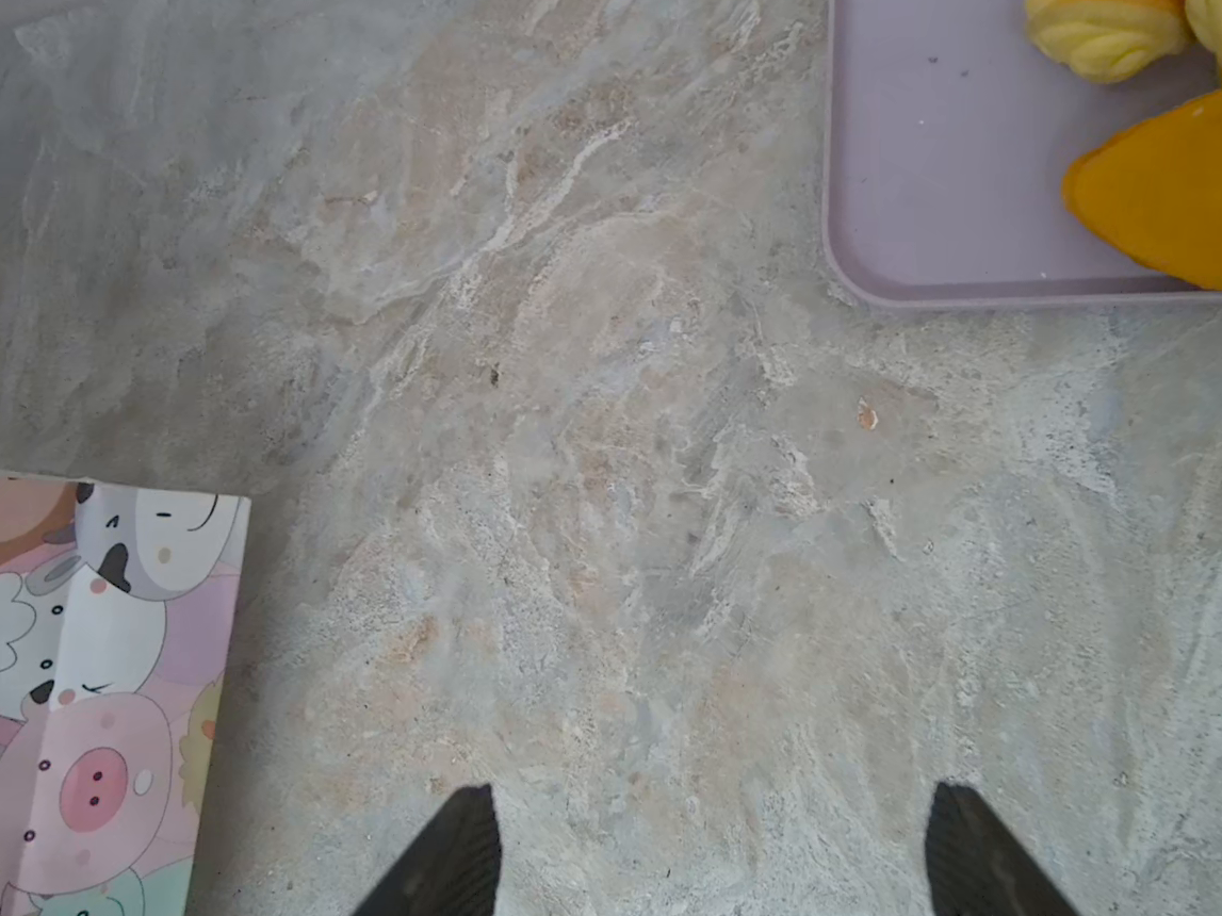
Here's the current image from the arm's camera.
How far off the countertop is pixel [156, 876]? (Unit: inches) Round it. It's 2 inches up.
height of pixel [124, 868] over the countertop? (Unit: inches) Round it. Its height is 2 inches.
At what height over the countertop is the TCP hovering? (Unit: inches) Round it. I'd estimate 8 inches.
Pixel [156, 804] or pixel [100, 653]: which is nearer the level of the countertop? Pixel [156, 804] is lower.
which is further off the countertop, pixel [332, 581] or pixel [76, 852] Pixel [76, 852] is higher.
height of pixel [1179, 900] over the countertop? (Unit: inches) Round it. Its height is 0 inches.
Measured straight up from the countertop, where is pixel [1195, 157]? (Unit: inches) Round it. Its height is 2 inches.
